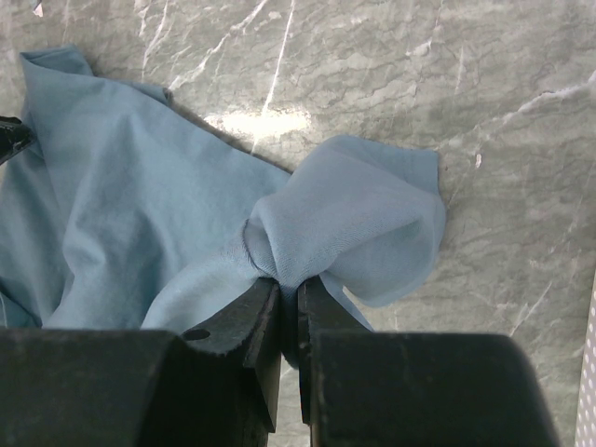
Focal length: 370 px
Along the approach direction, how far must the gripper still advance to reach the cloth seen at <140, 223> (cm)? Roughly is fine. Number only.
10
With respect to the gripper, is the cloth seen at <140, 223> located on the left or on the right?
left
